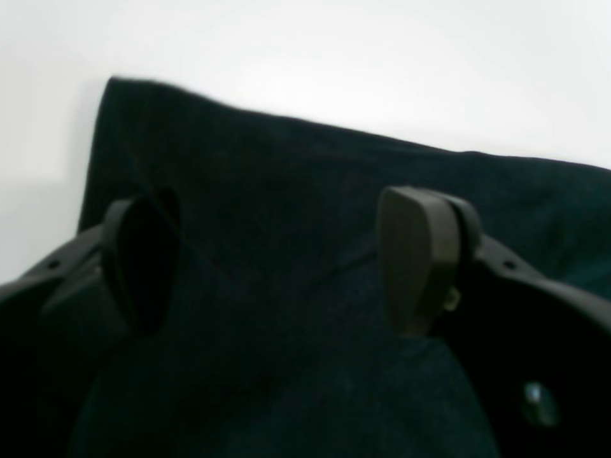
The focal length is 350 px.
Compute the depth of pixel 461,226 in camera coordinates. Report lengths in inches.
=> 3.0 in
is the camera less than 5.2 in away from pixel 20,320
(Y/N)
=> Y
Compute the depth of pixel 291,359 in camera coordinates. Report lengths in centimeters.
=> 13.1 cm
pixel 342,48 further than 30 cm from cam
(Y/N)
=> N
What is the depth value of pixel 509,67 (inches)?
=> 7.0 in
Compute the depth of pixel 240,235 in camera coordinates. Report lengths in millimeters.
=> 137 mm
